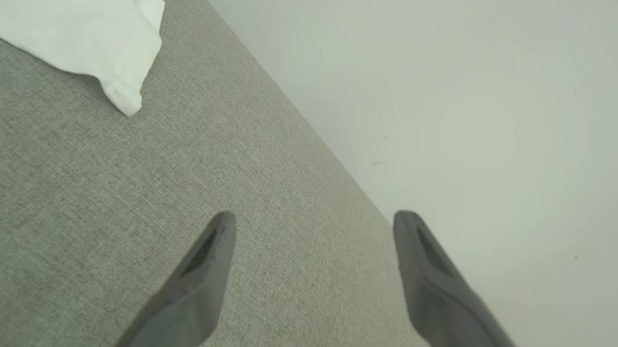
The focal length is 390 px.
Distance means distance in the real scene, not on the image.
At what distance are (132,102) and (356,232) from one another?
25.2cm

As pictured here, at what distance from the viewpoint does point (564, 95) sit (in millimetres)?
602

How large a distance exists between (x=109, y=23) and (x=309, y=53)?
0.400 m

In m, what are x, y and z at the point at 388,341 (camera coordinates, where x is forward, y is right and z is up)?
(0.327, 0.070, -0.146)

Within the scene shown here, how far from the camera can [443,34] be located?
22.89 inches

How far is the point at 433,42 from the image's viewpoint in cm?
58.7

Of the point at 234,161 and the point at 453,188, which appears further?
the point at 453,188

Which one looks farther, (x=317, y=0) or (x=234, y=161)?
(x=317, y=0)

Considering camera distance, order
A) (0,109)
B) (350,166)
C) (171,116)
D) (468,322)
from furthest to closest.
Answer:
(350,166) > (171,116) > (0,109) > (468,322)

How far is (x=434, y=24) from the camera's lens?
577mm

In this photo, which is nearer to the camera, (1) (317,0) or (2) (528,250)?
(1) (317,0)

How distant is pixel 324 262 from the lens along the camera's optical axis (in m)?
0.310

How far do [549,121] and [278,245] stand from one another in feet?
1.808

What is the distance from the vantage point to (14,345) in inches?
5.15

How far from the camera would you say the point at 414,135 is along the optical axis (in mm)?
654

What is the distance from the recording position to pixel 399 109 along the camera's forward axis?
2.090ft

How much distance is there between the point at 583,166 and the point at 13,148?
0.761m

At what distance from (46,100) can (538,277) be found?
85.8cm

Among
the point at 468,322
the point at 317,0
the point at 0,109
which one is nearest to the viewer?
the point at 468,322

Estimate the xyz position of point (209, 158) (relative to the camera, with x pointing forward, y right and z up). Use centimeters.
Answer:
(26.1, -6.5, 0.9)

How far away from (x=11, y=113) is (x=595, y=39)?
26.91 inches

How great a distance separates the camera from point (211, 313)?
8.7 cm

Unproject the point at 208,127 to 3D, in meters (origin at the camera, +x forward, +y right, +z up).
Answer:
(0.279, -0.070, 0.032)
